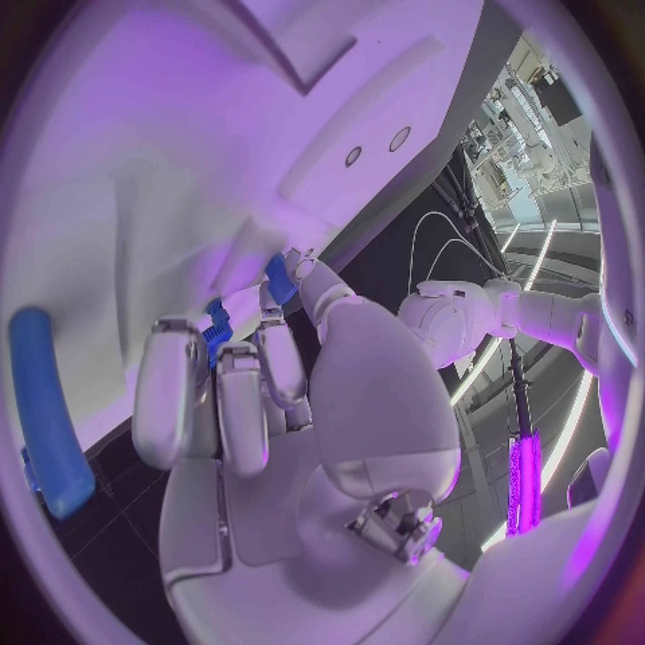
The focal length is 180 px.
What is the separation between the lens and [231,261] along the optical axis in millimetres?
103

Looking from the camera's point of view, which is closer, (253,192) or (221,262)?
(253,192)

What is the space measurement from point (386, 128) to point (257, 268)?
11.9 centimetres

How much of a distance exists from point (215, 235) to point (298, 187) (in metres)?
0.047

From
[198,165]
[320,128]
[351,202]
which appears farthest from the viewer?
[351,202]

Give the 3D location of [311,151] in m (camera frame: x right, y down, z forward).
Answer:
(-0.002, -0.067, 0.074)

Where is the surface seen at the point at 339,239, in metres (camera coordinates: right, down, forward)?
(0.039, -0.106, 0.279)

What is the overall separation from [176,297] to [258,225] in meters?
0.059

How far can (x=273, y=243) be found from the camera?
0.123m

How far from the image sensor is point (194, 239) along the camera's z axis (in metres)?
0.068

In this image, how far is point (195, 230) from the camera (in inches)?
2.57

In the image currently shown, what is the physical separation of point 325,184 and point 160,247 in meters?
0.095

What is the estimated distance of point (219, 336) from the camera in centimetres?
16.0

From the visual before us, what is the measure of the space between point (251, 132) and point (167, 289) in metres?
0.073

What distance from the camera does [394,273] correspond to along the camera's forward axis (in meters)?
0.679

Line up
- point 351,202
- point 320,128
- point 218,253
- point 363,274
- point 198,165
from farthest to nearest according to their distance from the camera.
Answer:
point 363,274, point 351,202, point 218,253, point 320,128, point 198,165

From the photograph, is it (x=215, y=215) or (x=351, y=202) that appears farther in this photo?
(x=351, y=202)

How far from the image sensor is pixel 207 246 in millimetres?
79

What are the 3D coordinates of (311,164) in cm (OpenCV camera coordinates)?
(-0.2, -6.3, 7.8)

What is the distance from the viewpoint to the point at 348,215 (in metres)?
0.190

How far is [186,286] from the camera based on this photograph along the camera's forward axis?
0.287 feet

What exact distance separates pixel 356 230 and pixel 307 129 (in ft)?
0.910

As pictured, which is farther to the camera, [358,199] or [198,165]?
[358,199]
